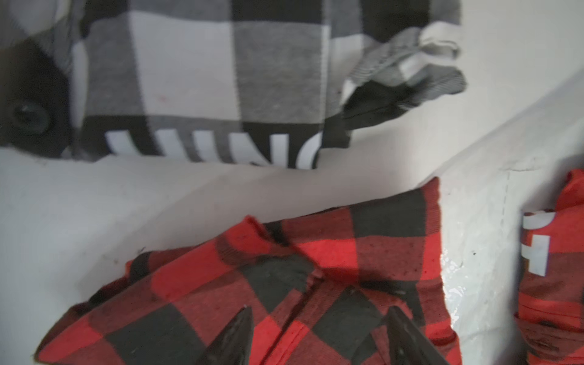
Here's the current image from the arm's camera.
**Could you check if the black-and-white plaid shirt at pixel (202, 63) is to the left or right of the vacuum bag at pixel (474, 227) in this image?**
left

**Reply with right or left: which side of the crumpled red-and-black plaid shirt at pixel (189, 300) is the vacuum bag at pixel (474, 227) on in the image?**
right

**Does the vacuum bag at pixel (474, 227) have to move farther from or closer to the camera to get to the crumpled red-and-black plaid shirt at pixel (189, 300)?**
closer

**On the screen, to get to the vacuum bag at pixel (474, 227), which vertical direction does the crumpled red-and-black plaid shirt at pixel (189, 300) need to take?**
up

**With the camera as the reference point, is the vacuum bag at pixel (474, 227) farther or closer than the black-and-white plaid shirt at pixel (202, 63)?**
farther

